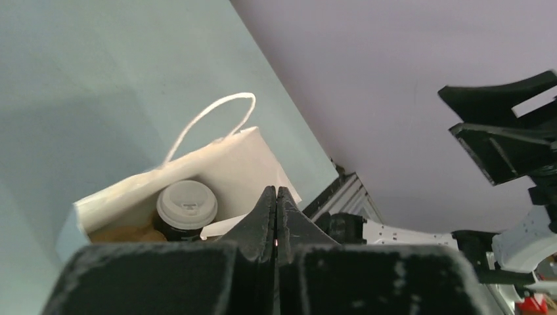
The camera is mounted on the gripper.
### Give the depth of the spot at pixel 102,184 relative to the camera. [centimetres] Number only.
46.4

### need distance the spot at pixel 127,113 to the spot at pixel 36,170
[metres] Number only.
0.173

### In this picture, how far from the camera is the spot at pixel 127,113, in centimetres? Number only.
53.4

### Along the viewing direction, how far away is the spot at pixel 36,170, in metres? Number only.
0.417

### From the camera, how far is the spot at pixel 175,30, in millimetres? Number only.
682

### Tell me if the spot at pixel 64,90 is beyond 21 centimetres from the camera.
yes

